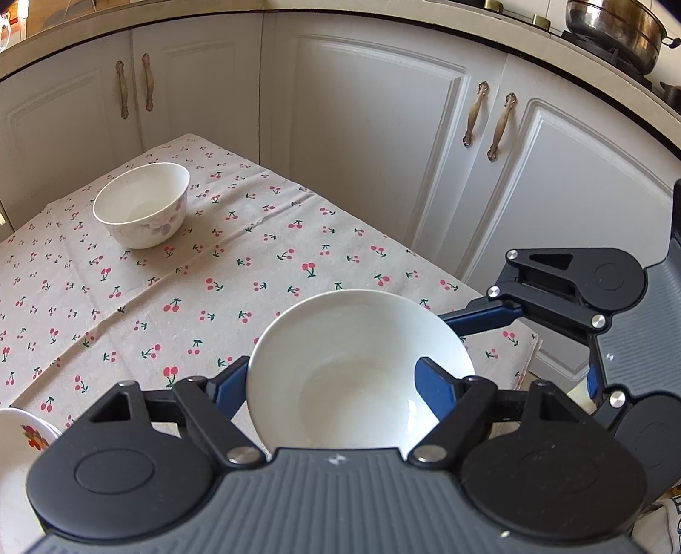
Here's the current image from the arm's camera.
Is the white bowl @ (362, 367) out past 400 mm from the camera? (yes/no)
no
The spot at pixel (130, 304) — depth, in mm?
It's about 236 mm away.
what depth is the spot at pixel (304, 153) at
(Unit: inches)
About 33.1 in.
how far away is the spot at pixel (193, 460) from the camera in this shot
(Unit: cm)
The camera is 5.3 cm from the spot at pixel (193, 460).
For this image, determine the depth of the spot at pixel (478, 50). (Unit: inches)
The depth is 16.2 in.
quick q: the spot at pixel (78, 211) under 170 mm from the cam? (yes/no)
no
